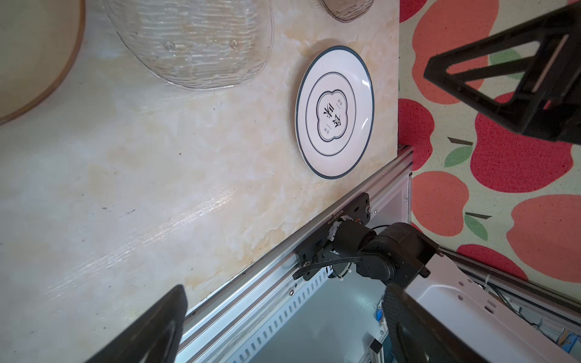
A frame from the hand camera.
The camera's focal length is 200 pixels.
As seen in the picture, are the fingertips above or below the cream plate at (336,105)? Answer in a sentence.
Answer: The fingertips appear below the cream plate at (336,105) in the picture.
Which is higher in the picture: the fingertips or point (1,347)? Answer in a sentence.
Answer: The fingertips are higher in the picture.
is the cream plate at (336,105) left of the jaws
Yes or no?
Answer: No
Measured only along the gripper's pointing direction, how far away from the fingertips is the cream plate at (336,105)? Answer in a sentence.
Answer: The fingertips would draw level with the cream plate at (336,105) after a forward move of 27.3 centimeters.
